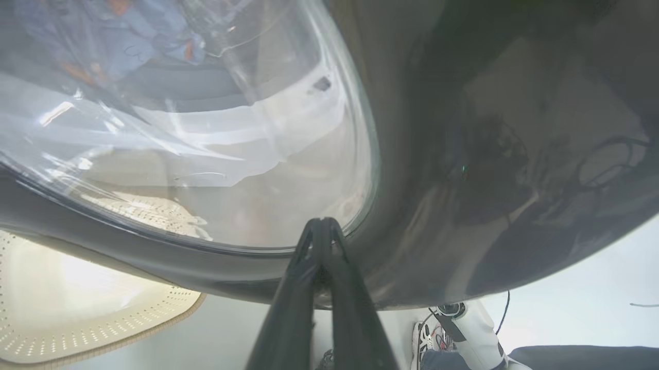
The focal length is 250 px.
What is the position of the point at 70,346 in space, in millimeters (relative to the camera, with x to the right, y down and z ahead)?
(-395, 254, 354)

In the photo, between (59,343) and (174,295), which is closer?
(59,343)

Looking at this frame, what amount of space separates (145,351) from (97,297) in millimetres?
126

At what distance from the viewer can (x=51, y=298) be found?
1.201 feet

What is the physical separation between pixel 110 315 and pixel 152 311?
63 mm

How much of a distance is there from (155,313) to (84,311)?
106 millimetres

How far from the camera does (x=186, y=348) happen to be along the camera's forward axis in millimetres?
469

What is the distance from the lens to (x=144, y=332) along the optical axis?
0.410m

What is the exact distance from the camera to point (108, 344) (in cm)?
38.0

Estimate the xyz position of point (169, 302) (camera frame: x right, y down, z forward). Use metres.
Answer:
(-0.305, 0.235, 0.468)

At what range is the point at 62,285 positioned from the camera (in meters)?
0.381

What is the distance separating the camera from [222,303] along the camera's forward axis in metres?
0.541

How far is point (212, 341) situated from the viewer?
504mm

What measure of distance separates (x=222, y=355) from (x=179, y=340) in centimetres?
9.6

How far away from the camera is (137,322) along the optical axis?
42.3cm
